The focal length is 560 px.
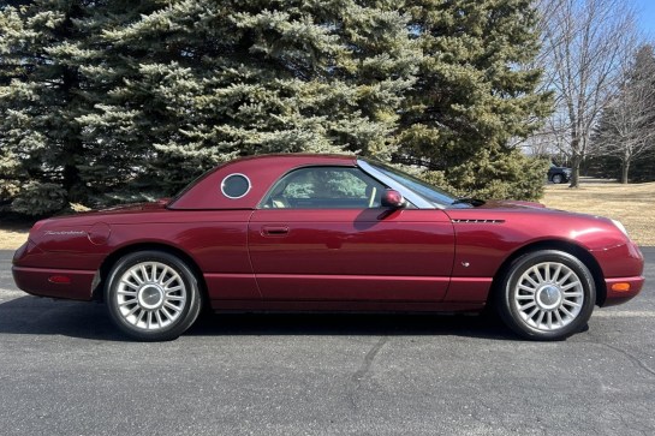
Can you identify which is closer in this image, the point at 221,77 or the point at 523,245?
the point at 523,245

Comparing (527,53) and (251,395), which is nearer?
(251,395)

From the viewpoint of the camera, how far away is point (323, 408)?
321 centimetres

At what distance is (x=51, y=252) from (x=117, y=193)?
8205mm

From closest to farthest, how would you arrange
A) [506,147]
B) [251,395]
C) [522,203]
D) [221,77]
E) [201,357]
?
[251,395]
[201,357]
[522,203]
[221,77]
[506,147]

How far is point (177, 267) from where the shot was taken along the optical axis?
14.6 feet

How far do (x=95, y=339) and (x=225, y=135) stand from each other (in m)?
7.10

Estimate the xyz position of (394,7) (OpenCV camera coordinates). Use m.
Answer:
(1.70, -5.32, 14.21)

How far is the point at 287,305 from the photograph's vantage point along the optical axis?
449cm

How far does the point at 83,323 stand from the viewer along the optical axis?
501 centimetres

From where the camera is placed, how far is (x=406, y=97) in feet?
50.4

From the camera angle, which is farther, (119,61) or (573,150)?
(573,150)

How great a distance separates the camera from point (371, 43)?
13.2m

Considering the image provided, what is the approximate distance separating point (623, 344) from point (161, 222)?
3734 mm

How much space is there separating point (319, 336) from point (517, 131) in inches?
530

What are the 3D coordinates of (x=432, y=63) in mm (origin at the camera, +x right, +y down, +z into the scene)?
(2811, -4168, 15091)

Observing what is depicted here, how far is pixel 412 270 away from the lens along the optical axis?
432 centimetres

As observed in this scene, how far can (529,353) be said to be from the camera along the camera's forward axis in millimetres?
4078

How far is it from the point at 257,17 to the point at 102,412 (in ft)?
29.3

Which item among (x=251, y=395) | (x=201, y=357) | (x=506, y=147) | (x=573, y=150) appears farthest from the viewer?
(x=573, y=150)

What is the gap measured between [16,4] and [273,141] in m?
9.17

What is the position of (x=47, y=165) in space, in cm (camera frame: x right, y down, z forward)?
(-670, -126, 1335)

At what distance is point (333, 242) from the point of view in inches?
170
